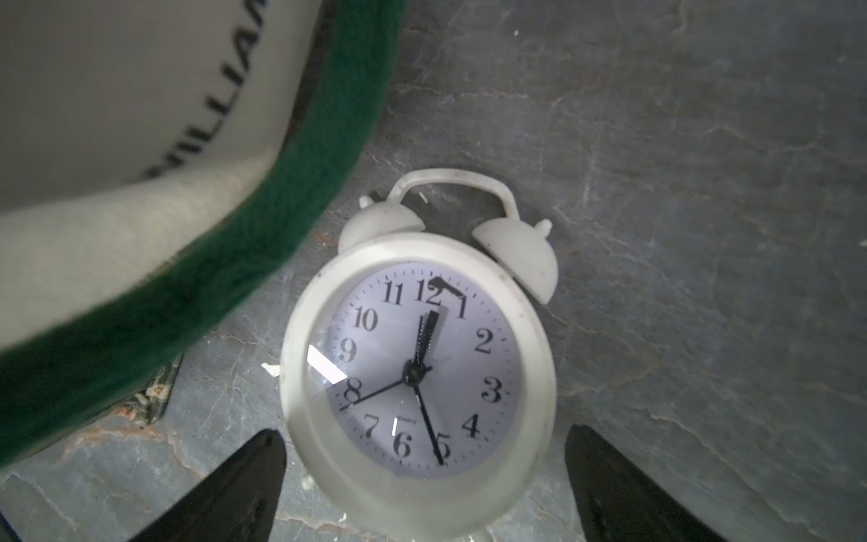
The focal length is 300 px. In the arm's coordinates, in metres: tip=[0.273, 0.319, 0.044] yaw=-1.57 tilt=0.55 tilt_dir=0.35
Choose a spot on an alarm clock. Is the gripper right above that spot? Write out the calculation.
Alarm clock: at (420, 385)
Where the gripper would land: (427, 441)
Error right in the picture ≈ -0.003 m
Error up in the picture ≈ 0.016 m
Picture right, in the arm's axes = (cos(yaw), sin(yaw)) = (cos(-1.57), sin(-1.57)) = (0.001, -1.000)
Picture up, in the arm's axes = (-sin(yaw), cos(yaw)) = (1.000, 0.001)
Move = error right × picture right + error up × picture up = -0.003 × (0.001, -1.000) + 0.016 × (1.000, 0.001) = (0.016, 0.003) m
Goal = tip + move = (0.273, 0.319) + (0.016, 0.003) = (0.289, 0.322) m
Distance to move = √(0.016² + 0.003²) = 0.016 m
Lined up (within 0.02 m)? 0.016 < 0.02, so yes
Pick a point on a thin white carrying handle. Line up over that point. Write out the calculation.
Thin white carrying handle: at (438, 175)
Where the gripper would land: (427, 441)
Error right in the picture ≈ -0.002 m
Error up in the picture ≈ 0.089 m
Picture right, in the arm's axes = (cos(yaw), sin(yaw)) = (cos(-1.57), sin(-1.57)) = (0.001, -1.000)
Picture up, in the arm's axes = (-sin(yaw), cos(yaw)) = (1.000, 0.001)
Move = error right × picture right + error up × picture up = -0.002 × (0.001, -1.000) + 0.089 × (1.000, 0.001) = (0.089, 0.002) m
Goal = tip + move = (0.273, 0.319) + (0.089, 0.002) = (0.362, 0.321) m
Distance to move = √(0.089² + 0.002²) = 0.089 m
Lined up to begin with (within 0.02 m)? 0.089 ≥ 0.02, so no
